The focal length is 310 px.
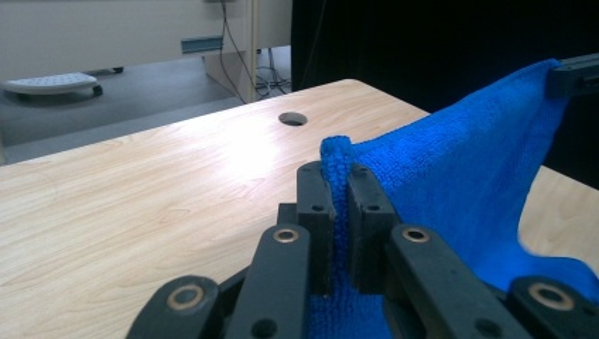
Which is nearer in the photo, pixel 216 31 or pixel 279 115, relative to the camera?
pixel 279 115

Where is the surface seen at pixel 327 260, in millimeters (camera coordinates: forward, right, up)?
(79, 7, -24)

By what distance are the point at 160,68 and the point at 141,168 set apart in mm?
2003

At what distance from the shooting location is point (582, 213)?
40.3 cm

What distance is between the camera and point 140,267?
0.899 ft

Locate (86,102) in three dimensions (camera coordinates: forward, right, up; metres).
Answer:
(1.635, -1.147, 0.361)

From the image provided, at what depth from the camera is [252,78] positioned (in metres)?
1.771

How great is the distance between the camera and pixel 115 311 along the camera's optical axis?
241 millimetres

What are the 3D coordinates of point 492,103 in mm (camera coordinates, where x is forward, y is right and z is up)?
(194, 122, 42)

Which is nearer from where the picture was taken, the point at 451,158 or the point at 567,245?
the point at 451,158

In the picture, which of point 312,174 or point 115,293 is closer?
point 312,174

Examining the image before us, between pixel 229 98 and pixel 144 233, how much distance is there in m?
1.660

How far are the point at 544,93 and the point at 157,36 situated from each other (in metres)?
1.491

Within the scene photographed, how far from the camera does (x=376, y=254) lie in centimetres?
7.7

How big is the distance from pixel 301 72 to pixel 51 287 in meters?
1.511

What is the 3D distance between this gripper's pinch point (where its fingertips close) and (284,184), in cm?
27.5

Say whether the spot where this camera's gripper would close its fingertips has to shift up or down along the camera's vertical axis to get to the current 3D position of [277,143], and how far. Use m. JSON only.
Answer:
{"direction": "up", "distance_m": 0.047}

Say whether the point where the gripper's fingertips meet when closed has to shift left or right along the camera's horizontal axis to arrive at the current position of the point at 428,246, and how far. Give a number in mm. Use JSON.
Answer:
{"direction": "right", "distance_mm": 18}

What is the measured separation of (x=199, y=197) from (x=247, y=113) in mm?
213

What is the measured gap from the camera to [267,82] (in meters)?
2.033

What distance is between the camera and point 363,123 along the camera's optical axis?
538mm

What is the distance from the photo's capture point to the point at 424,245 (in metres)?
0.066

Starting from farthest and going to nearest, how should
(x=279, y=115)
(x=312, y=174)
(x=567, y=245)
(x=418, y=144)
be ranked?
(x=279, y=115)
(x=567, y=245)
(x=418, y=144)
(x=312, y=174)

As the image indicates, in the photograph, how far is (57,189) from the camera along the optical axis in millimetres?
337

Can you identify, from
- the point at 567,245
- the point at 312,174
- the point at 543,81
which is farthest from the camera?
the point at 567,245

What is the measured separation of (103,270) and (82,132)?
1.453m

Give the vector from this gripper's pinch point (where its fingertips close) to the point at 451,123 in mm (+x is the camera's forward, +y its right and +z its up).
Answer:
(55, 74, 33)
